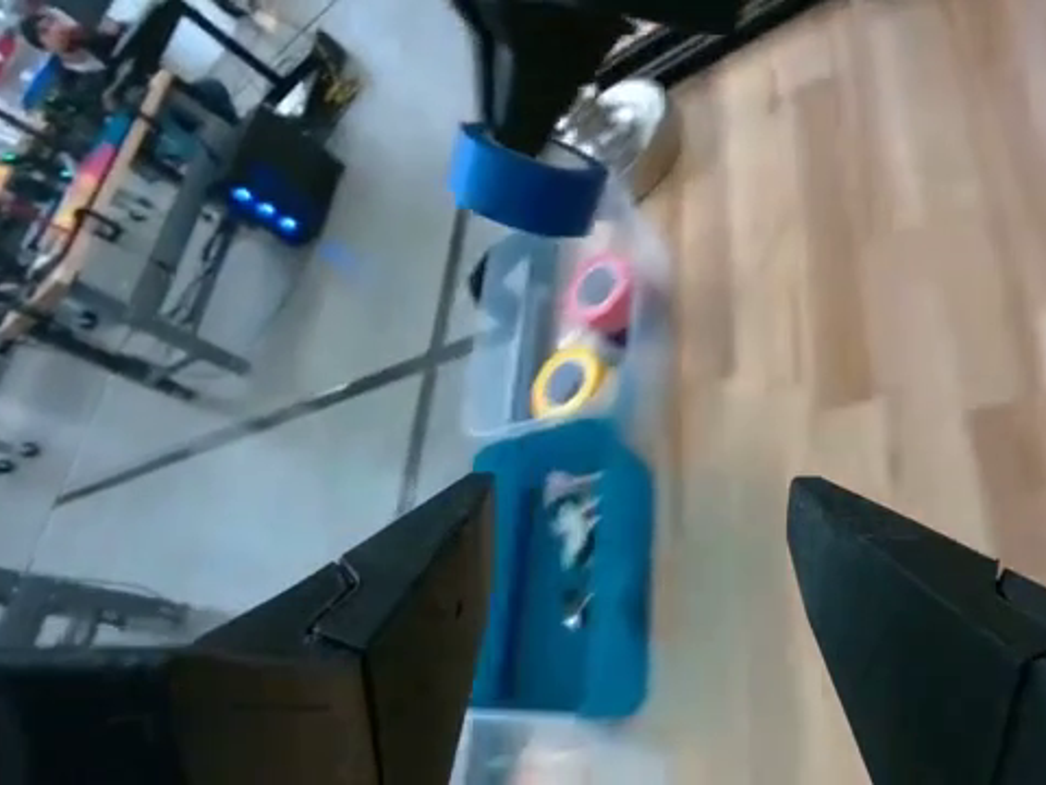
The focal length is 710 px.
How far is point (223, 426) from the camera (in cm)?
334.9
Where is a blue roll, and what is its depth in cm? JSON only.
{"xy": [530, 195], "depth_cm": 26.7}
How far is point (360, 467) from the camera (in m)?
2.42
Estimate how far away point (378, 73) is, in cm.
404.2
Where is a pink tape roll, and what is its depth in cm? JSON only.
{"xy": [604, 282], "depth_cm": 54.2}
